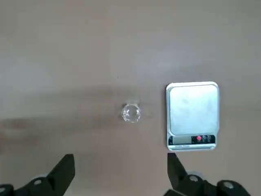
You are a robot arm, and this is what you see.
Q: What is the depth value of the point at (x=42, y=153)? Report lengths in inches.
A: 19.6 inches
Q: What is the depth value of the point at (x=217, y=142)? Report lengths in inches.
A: 19.1 inches
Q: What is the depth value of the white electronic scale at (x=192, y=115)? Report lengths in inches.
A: 17.4 inches
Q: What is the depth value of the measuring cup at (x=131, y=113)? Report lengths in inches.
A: 18.9 inches
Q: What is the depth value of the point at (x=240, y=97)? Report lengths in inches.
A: 18.4 inches
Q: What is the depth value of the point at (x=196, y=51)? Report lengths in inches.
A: 17.8 inches
